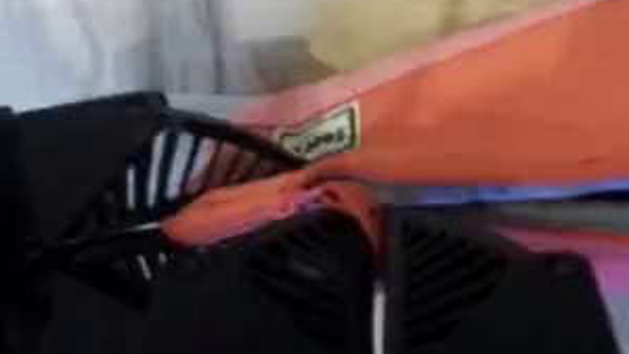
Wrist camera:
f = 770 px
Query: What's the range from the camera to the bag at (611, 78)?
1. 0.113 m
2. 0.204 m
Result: 2
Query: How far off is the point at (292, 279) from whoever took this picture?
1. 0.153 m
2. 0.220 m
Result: 1
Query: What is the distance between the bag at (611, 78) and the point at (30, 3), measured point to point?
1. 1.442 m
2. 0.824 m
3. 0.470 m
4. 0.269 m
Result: 4
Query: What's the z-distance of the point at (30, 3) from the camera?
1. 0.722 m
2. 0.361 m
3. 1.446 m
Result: 2
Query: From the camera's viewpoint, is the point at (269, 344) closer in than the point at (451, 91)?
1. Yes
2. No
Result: 1
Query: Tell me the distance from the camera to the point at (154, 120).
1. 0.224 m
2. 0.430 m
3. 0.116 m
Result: 1
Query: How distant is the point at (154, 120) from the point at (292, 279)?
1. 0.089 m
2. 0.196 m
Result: 1
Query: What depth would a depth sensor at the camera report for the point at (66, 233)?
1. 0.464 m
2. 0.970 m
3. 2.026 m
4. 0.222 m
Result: 4
